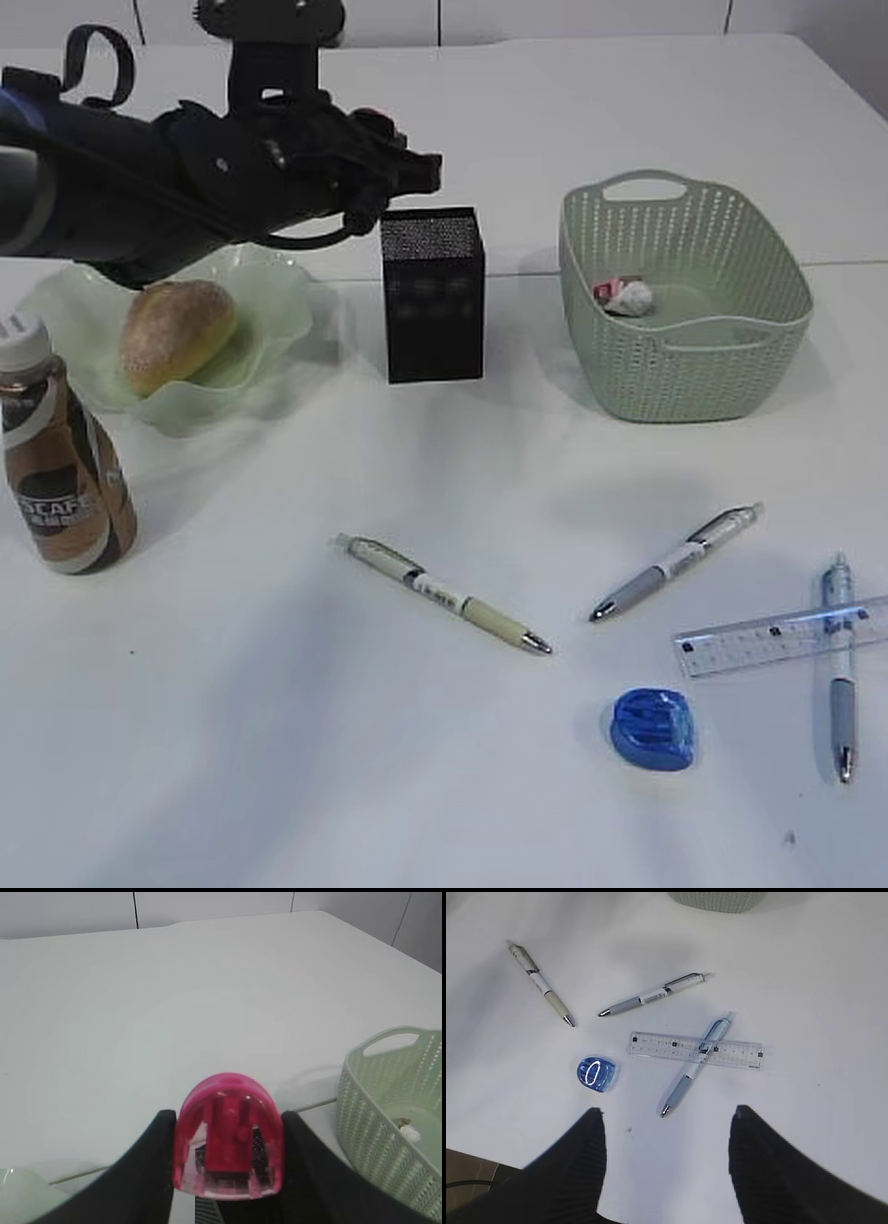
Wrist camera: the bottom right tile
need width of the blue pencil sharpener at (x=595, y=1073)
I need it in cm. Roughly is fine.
About 4 cm
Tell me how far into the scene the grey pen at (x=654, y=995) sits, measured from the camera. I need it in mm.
About 413 mm
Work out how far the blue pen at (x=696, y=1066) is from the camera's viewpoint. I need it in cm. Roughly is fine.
About 39 cm
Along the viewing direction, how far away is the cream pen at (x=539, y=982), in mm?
About 428 mm
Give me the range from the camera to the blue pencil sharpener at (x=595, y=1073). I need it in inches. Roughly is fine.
About 15 in
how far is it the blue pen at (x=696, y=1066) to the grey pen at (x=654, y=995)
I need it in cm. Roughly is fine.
About 10 cm
